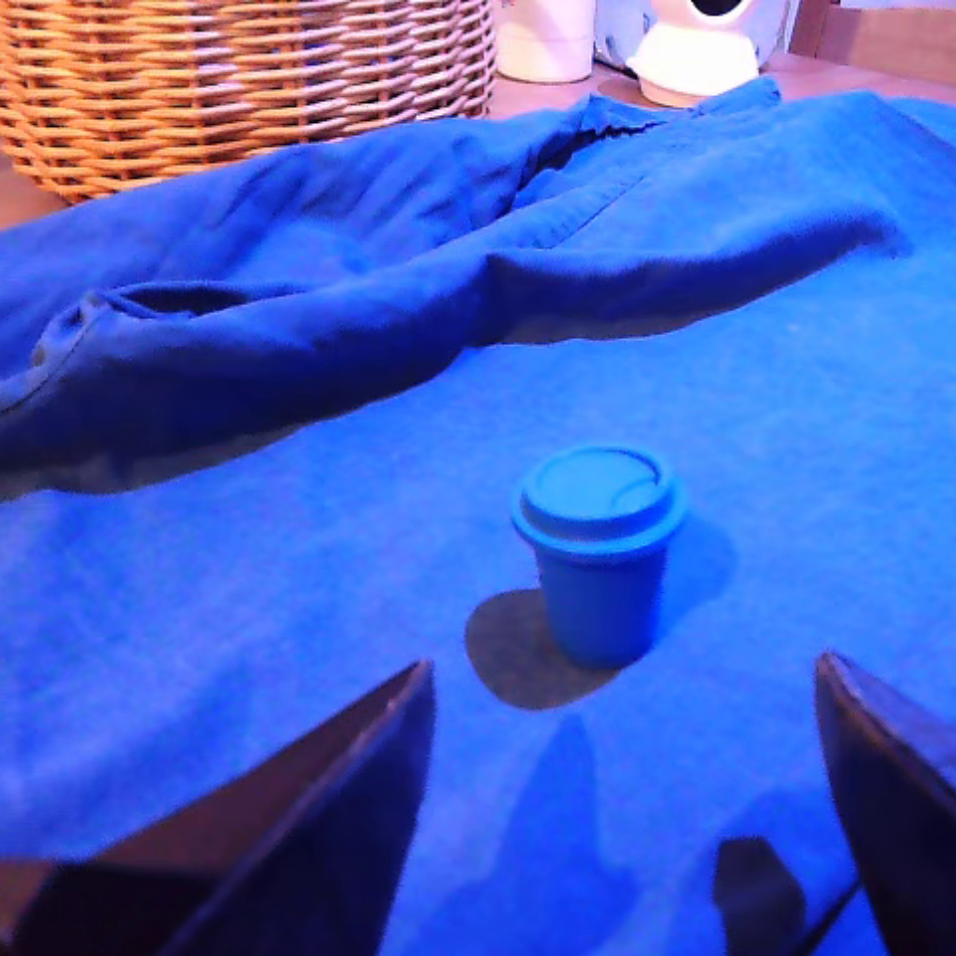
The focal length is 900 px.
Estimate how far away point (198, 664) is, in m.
0.19
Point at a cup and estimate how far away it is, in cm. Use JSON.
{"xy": [600, 508], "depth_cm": 17.5}
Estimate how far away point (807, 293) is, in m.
0.36
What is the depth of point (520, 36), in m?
0.61
